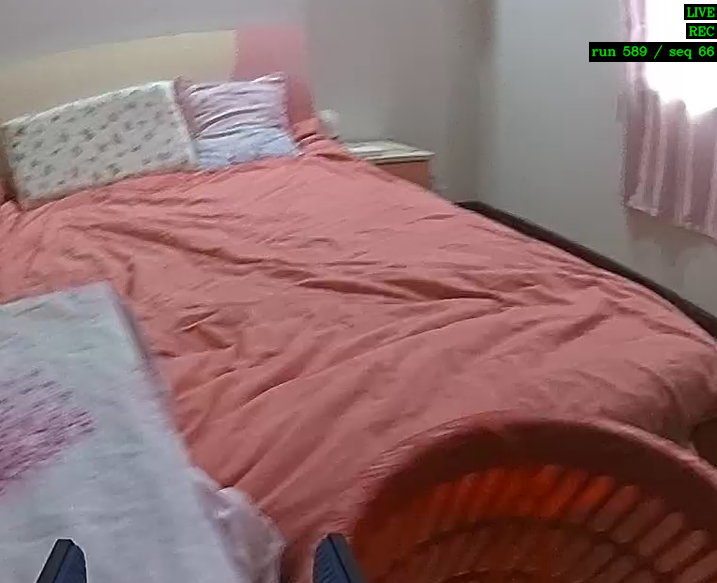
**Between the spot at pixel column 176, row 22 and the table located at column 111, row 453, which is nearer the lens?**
the table located at column 111, row 453

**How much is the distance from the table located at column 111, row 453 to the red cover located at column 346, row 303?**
0.793 meters

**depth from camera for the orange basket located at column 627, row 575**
0.323 meters

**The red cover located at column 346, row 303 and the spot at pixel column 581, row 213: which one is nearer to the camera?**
the red cover located at column 346, row 303

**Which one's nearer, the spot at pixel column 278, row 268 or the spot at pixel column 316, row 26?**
the spot at pixel column 278, row 268

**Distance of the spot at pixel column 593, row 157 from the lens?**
2.554 meters

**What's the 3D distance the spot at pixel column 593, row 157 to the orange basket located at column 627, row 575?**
2.559 meters

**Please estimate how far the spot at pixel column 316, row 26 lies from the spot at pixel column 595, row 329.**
2.008 meters

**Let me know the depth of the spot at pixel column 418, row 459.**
0.296 meters

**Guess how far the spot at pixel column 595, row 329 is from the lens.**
0.987 meters

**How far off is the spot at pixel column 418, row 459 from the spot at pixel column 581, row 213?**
2.665 meters

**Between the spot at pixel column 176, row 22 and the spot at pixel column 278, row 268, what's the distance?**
1.504 meters

